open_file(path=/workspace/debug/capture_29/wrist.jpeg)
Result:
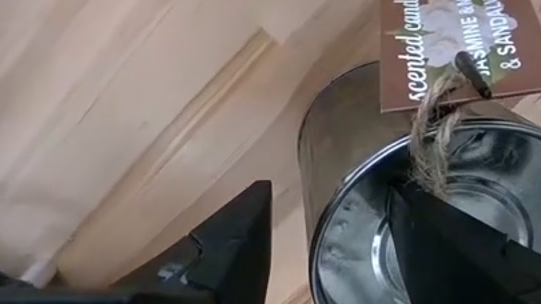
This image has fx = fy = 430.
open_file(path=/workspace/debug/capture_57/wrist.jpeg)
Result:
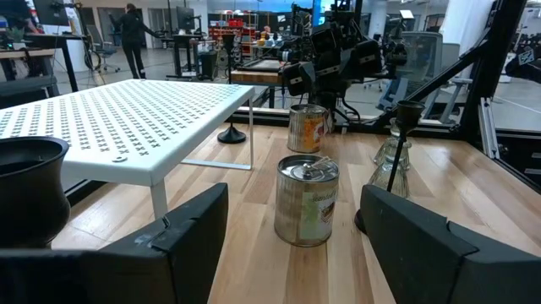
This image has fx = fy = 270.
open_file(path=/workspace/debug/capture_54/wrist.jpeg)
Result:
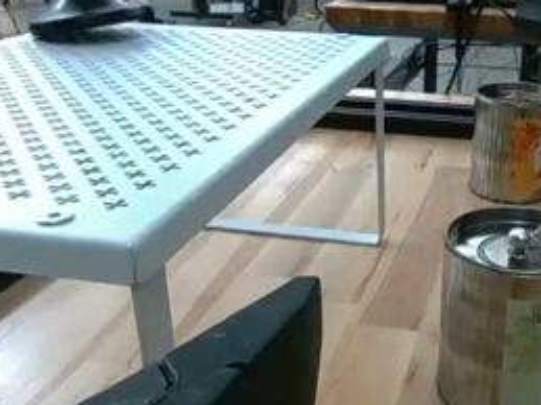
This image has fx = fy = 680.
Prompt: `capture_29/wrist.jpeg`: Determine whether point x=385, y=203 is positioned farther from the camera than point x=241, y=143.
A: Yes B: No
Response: B: No

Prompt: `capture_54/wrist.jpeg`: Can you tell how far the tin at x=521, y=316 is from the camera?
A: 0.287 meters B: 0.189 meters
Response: A: 0.287 meters

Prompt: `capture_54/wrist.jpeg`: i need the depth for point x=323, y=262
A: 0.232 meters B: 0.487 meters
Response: B: 0.487 meters

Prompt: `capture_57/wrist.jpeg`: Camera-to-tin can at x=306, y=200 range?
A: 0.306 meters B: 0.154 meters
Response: A: 0.306 meters

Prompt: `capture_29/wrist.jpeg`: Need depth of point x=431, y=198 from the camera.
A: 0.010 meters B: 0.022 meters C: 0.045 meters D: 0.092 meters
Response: D: 0.092 meters

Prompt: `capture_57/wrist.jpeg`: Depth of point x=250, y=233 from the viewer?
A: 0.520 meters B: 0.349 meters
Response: B: 0.349 meters

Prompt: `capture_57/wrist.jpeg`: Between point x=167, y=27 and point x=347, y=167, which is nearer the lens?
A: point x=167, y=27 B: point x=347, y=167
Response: B: point x=347, y=167

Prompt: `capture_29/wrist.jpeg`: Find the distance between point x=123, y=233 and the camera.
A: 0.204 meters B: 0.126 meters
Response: A: 0.204 meters

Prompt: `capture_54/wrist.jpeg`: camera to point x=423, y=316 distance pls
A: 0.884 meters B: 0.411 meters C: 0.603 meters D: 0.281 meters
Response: B: 0.411 meters

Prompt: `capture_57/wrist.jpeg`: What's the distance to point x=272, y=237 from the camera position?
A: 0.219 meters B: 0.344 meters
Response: B: 0.344 meters

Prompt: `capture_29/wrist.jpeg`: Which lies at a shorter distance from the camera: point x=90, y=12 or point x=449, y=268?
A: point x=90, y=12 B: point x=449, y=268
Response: B: point x=449, y=268

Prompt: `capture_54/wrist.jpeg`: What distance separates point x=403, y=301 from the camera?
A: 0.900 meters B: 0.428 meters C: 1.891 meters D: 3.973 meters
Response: B: 0.428 meters

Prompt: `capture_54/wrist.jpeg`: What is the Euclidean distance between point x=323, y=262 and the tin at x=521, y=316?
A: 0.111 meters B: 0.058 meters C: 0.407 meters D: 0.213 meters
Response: D: 0.213 meters

